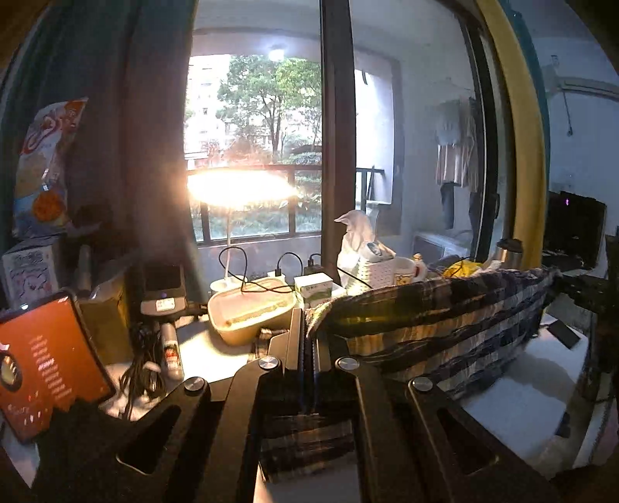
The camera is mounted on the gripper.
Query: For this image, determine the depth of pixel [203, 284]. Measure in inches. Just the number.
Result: 18.2
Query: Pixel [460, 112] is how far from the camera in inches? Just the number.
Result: 51.4
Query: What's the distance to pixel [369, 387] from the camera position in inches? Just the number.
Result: 2.6
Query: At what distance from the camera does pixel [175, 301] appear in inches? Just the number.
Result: 13.8
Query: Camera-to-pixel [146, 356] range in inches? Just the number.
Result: 12.2
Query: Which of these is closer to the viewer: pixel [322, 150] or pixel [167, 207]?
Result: pixel [167, 207]
